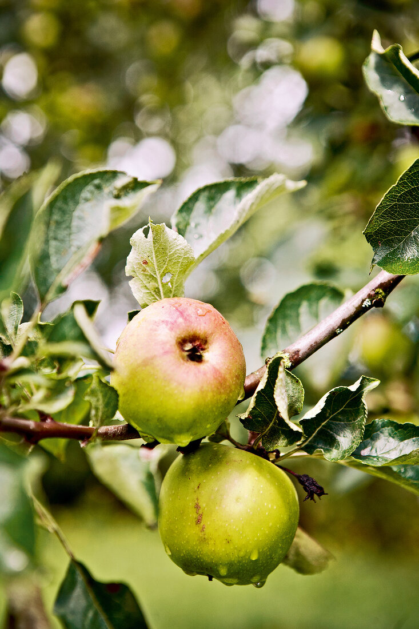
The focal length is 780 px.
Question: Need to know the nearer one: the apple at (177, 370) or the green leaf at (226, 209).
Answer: The apple

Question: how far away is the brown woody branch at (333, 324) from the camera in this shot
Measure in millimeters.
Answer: 367 mm

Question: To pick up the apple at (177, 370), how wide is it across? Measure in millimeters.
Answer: 65 mm

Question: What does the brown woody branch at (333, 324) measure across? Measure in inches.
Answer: 0.4 in

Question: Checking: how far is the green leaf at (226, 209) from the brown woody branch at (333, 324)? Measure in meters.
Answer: 0.088 m

